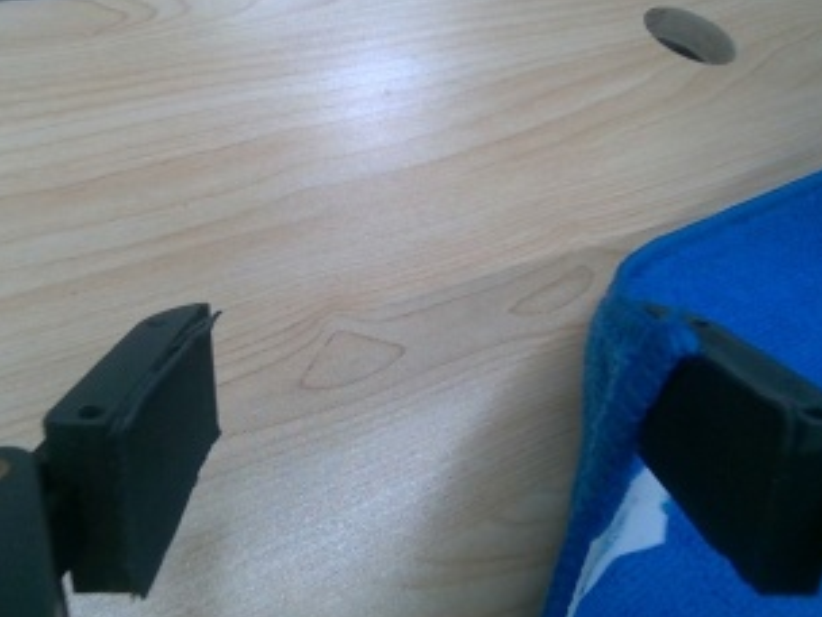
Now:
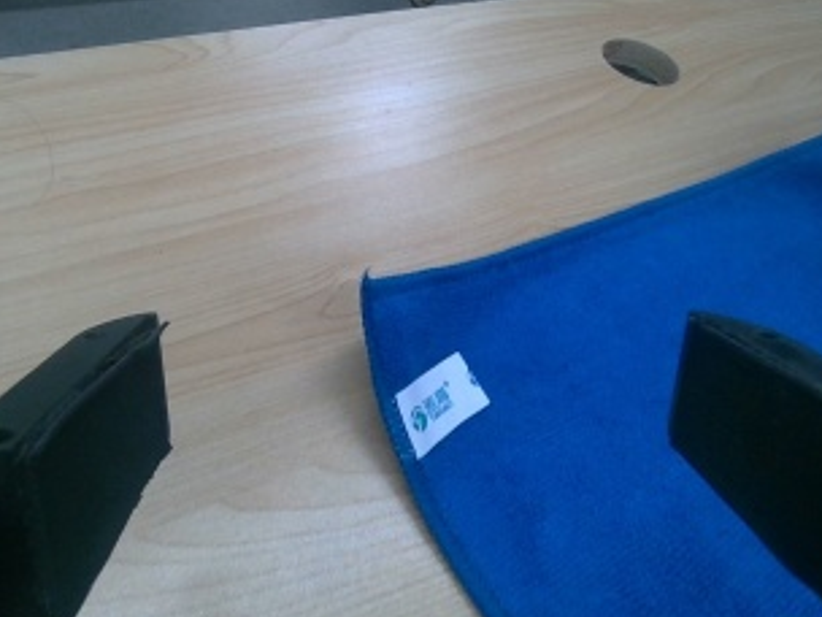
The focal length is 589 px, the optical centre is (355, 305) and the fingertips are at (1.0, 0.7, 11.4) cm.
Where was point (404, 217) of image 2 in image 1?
[412, 239]
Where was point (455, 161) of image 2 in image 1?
[475, 160]
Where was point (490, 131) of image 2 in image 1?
[517, 120]
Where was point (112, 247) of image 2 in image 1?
[4, 286]
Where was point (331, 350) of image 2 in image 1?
[316, 440]
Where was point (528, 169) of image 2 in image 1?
[567, 171]
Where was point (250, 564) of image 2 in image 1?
out of view
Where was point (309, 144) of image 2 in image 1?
[286, 137]
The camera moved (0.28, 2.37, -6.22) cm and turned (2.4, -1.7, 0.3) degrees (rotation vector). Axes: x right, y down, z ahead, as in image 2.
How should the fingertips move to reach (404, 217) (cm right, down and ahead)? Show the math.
Match in image 1: (412, 239)
Lens distortion: small
Corrected for the turn = (412, 239) rotated by (-2.4, 1.7, -0.3) degrees = (429, 263)
Shift in y = 263 - 217 = 46 px
Pixels from centre = 263 - 305 = -42 px
Depth = (focal length * move down - pixels from centre * move ahead) / shift = (589 * 2.37 - (-42) * (-6.22)) / 46 = (1395.93 - 261.24) / 46 = 1134.69 / 46 = 24.7 cm
Right of the camera = (x - centre x) * depth / focal length = (404 - 355) * 24.7 / 589 = 2.1 cm
Down from the camera = (y - centre y) * depth / focal length = (217 - 305) * 24.7 / 589 = -3.7 cm
From the fingertips = (right, down, depth) - fingertips = (2.1, -3.7, 24.7) - (1.0, 0.7, 11.4) = (1.1, -4.4, 13.3) cm
If I closed now, would that point be between the fingertips? no
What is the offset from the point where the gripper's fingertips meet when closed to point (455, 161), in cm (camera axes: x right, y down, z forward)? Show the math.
Match in image 1: (475, 160)
Lens distortion: small
Corrected for the turn = (475, 160) rotated by (-2.4, 1.7, -0.3) degrees = (491, 184)
Shift in x = 491 - 455 = 36 px
Pixels from centre = 491 - 355 = 136 px
Depth = (focal length * move right - pixels from centre * move ahead) / shift = (589 * 0.28 - 136 * (-6.22)) / 36 = (164.92 - (-845.92)) / 36 = 1010.84 / 36 = 28.1 cm
Right of the camera = (x - centre x) * depth / focal length = (455 - 355) * 28.1 / 589 = 4.8 cm
Down from the camera = (y - centre y) * depth / focal length = (161 - 305) * 28.1 / 589 = -6.9 cm
From the fingertips = (right, down, depth) - fingertips = (4.8, -6.9, 28.1) - (1.0, 0.7, 11.4) = (3.8, -7.6, 16.7) cm
If I closed now, would that point be between the fingertips? no
